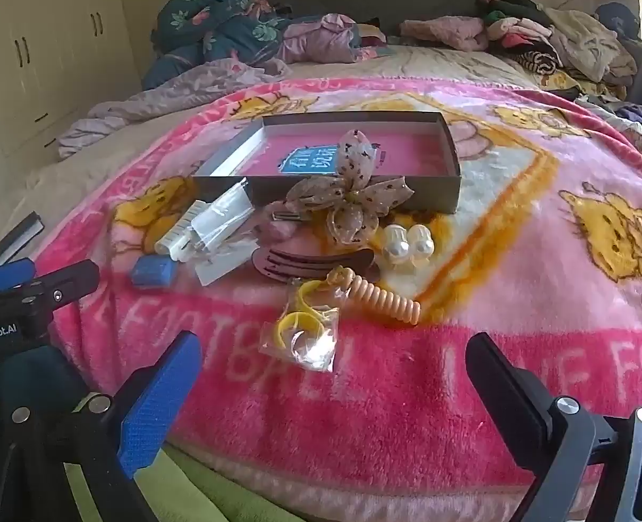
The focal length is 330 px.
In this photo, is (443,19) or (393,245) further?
(443,19)

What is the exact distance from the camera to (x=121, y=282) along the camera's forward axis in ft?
0.97

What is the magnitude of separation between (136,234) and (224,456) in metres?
0.27

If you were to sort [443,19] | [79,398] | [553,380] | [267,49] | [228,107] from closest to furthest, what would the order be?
1. [553,380]
2. [79,398]
3. [228,107]
4. [267,49]
5. [443,19]

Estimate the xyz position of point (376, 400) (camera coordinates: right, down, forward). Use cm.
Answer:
(3.6, 9.2, 20.0)

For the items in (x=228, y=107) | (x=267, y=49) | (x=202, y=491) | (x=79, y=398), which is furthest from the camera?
(x=267, y=49)

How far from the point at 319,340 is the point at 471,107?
60.9cm

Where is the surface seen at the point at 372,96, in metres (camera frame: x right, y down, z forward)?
(0.114, -0.369, 0.663)

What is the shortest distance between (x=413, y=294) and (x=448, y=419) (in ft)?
0.35

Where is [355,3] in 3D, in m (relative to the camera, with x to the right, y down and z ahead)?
(0.203, -1.630, 1.599)

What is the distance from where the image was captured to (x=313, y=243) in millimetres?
306

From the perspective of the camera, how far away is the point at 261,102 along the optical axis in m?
0.71

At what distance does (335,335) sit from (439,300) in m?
0.09

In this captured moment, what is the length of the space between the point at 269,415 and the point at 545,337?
210 millimetres

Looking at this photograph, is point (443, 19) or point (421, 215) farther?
point (443, 19)

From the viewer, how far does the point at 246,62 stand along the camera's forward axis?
1188 mm

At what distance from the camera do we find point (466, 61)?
3.553ft

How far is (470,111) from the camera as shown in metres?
0.56

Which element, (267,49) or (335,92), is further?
(267,49)

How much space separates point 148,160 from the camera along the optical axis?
53.4cm

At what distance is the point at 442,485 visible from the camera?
0.532ft

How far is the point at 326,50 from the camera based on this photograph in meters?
1.17

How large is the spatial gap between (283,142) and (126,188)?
28.5cm
